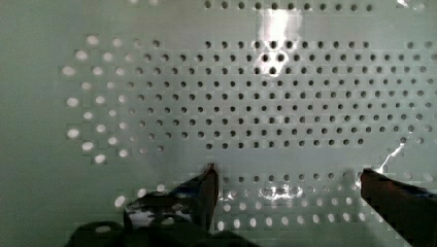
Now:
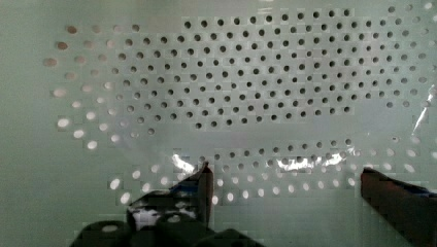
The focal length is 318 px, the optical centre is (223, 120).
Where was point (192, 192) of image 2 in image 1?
on the gripper
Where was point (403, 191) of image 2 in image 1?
on the gripper
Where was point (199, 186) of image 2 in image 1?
on the gripper
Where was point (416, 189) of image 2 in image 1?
on the gripper
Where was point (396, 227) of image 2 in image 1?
on the gripper
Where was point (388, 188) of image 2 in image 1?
on the gripper
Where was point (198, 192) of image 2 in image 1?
on the gripper
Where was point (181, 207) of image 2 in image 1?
on the gripper
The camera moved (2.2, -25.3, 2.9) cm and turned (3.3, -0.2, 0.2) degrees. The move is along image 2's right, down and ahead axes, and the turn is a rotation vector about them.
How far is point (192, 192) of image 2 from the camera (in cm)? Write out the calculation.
In image 1: it moves with the camera, so can't triangulate
Estimated depth ≈ 12.4 cm
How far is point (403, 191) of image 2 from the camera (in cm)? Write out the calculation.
In image 1: it moves with the camera, so can't triangulate
Estimated depth ≈ 13.4 cm
